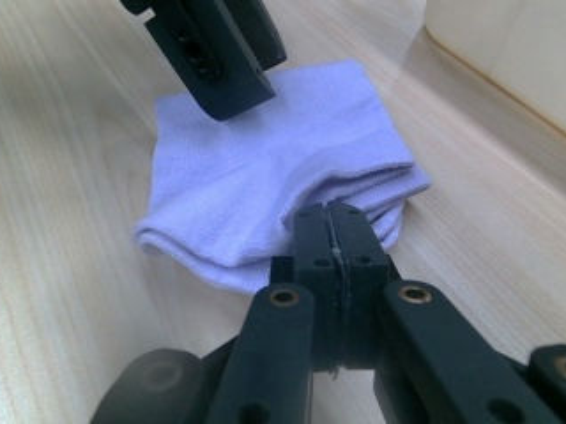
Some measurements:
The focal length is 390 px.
Q: Distance of pixel (250, 23) from the lens? Round it. Spell it out.
A: Fifteen centimetres
Q: Distance of pixel (280, 394) from the lens? Round it. Spell it out.
A: Five centimetres
Q: Distance of pixel (356, 401) from the lens? Round it. Spell it out.
A: Eleven centimetres
